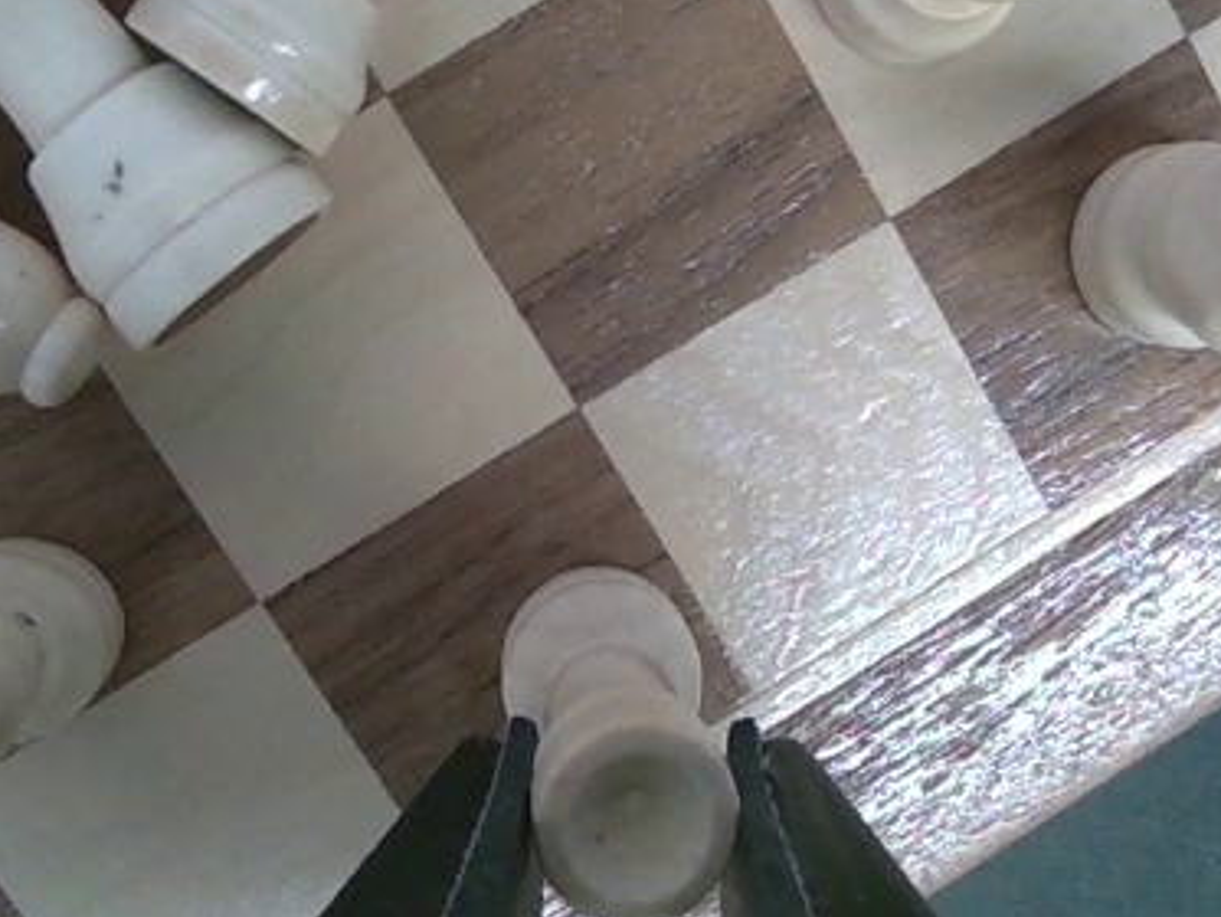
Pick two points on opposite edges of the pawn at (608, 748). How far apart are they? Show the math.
Physical span ≈ 1.1 cm
Endpoints: (535, 766), (707, 725)
Span in the image = √((707 - 535)² + (766 - 725)²) = 177 px
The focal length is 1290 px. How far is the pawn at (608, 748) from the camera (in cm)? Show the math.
Distance = focal length · physical span / span in the image = 1290 · 1.1 / 177 = 8.0 cm
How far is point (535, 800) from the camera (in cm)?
8.0
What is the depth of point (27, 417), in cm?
10.1
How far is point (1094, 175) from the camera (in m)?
0.110
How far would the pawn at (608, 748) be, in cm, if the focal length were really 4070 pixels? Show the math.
Distance = focal length · physical span / span in the image = 4070 · 1.1 / 177 = 25.3 cm
